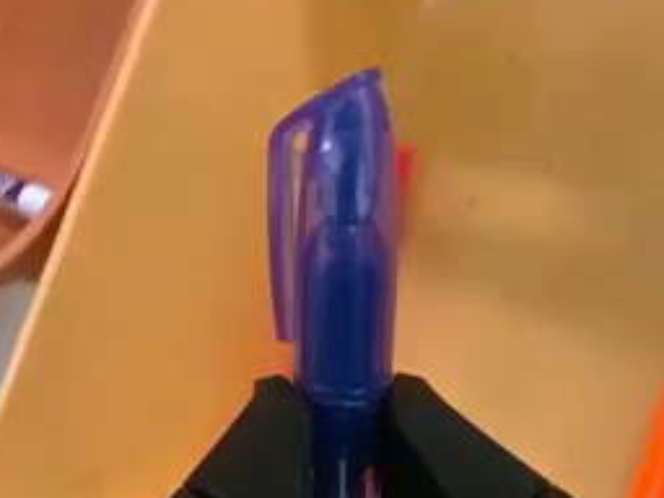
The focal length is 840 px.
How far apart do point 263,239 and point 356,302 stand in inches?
4.08

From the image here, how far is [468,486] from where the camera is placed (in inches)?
2.97

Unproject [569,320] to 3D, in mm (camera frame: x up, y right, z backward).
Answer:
(-16, 52, -190)

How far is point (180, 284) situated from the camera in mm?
181

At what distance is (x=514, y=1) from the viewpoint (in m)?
0.212

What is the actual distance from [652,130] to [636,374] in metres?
0.054

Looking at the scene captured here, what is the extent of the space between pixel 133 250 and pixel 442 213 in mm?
78

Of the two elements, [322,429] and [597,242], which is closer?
[322,429]

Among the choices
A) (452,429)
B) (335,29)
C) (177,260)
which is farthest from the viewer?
(335,29)

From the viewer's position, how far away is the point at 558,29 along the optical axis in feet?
0.675

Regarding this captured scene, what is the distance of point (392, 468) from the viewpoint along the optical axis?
3.47 inches

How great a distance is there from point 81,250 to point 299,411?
81 millimetres

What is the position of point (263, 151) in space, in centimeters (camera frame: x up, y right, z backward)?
(2.2, -1.6, -19.3)

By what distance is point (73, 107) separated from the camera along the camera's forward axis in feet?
0.907

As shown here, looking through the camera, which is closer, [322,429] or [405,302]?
[322,429]

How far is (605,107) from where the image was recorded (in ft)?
0.648

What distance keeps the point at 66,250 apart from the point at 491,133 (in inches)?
4.17

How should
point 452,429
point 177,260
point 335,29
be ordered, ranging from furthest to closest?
1. point 335,29
2. point 177,260
3. point 452,429

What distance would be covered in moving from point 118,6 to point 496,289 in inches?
6.39

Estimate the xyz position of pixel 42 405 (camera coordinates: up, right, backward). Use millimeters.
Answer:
(-31, -56, -159)

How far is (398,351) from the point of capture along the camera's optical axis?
20.5cm

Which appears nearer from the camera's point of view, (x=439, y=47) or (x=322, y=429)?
(x=322, y=429)

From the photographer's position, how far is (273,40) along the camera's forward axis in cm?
18.8
